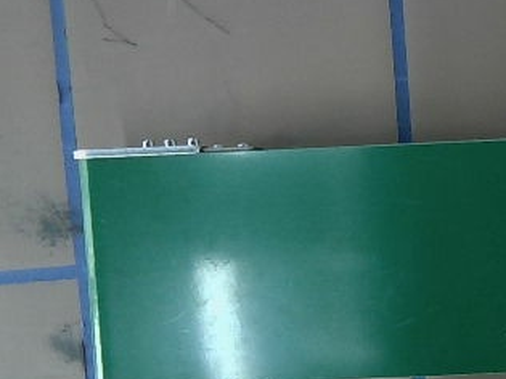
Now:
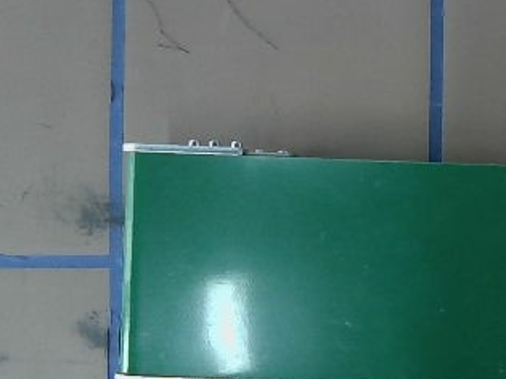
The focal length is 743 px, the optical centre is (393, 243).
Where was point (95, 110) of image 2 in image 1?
[44, 114]
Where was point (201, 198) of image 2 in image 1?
[161, 202]
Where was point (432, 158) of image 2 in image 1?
[402, 137]
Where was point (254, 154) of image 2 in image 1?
[213, 151]
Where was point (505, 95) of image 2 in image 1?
[473, 63]
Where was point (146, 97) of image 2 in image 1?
[96, 96]
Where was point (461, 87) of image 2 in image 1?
[427, 58]
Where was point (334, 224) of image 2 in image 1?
[304, 217]
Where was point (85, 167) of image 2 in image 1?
[40, 176]
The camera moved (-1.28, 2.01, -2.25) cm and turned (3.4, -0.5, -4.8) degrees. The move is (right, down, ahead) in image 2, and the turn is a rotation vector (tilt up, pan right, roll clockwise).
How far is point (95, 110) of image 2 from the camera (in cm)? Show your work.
Same point in image 1: (44, 114)
Lens distortion: small
Without the rotation = (44, 114) rotated by (-3.4, 0.5, 4.8) degrees = (65, 131)
Shift in x = 65 - 95 = -30 px
Pixels from centre = 65 - 393 = -328 px
Depth = (focal length × move right - pixels from centre × move ahead) / shift = (743 × (-1.28) - (-328) × (-2.25)) / (-30) = (-951.04 - 738) / (-30) = -1689.04 / (-30) = 56.3 cm
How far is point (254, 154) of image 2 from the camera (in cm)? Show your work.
Same point in image 1: (213, 151)
Lens distortion: small
Without the rotation = (213, 151) rotated by (-3.4, 0.5, 4.8) degrees = (227, 181)
Shift in x = 227 - 254 = -27 px
Pixels from centre = 227 - 393 = -166 px
Depth = (focal length × move right - pixels from centre × move ahead) / shift = (743 × (-1.28) - (-166) × (-2.25)) / (-27) = (-951.04 - 373.5) / (-27) = -1324.54 / (-27) = 49.1 cm
